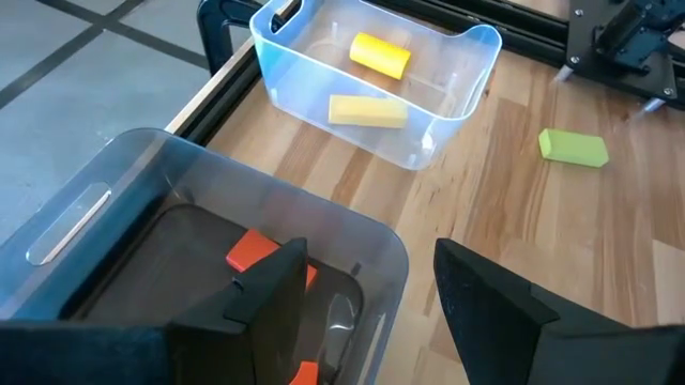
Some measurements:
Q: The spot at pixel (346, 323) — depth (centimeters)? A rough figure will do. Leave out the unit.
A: 25
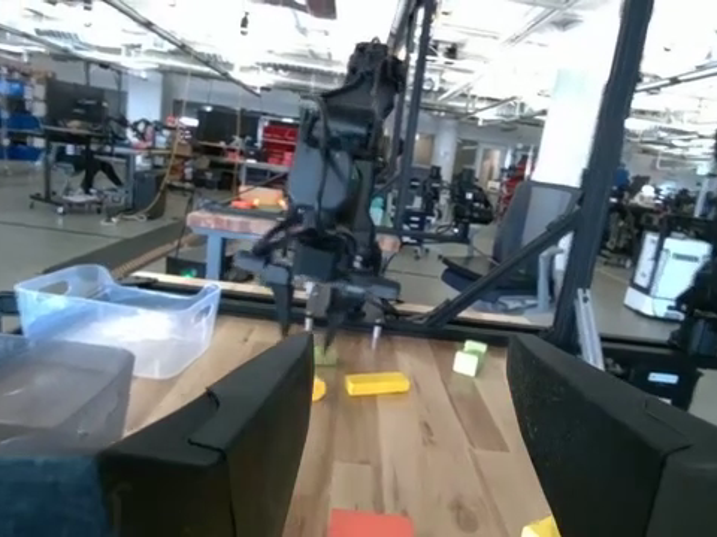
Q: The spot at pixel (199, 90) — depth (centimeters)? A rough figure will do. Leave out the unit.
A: 498
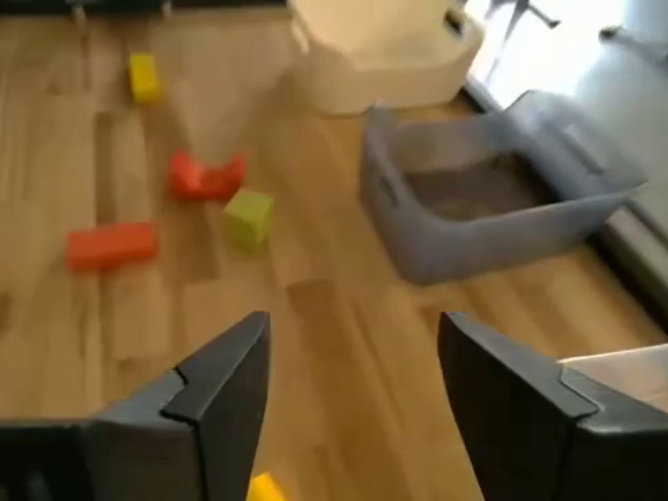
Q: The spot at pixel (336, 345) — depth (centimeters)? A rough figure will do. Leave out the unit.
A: 32
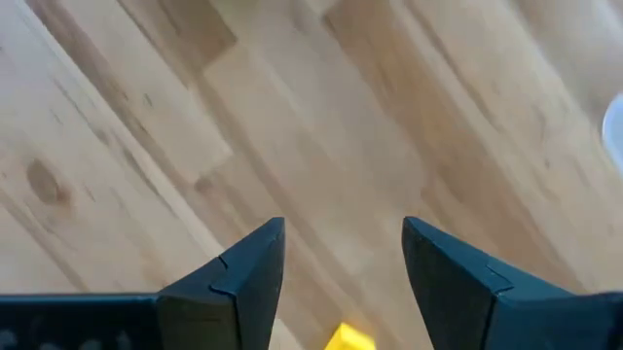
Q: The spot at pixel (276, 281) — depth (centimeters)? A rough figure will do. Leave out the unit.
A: 9
